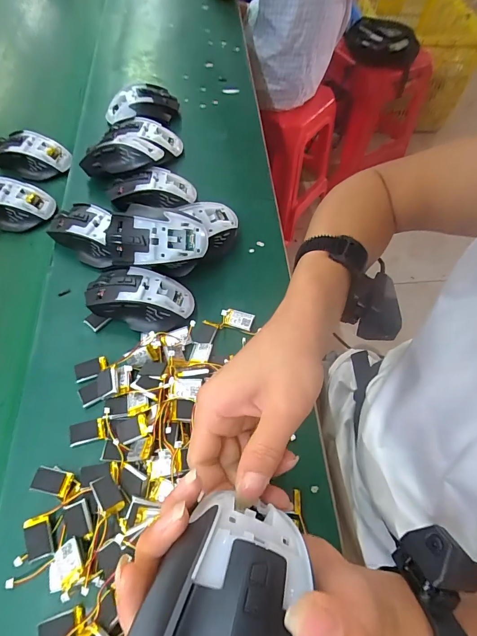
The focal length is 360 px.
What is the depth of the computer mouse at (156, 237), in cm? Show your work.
Edges: (106, 237), (208, 237)
True size ≈ 11.6 cm
Size in pixels = 208 - 106 = 102 px
Distance = focal length * true size / size in pixels = 360 * 11.6 / 102 = 40.9 cm
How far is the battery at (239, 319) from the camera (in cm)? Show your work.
Edges: (220, 314), (253, 322)
True size ≈ 3.8 cm
Size in pixels = sqrt((253 - 220)^2 + (322 - 314)^2) = 34 px
Distance = focal length * true size / size in pixels = 360 * 3.8 / 34 = 40.2 cm
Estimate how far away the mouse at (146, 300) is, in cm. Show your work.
Edges: (88, 285), (191, 319)
True size ≈ 12.1 cm
Size in pixels = sqrt((191 - 88)^2 + (319 - 285)^2) = 108 px
Distance = focal length * true size / size in pixels = 360 * 12.1 / 108 = 40.3 cm
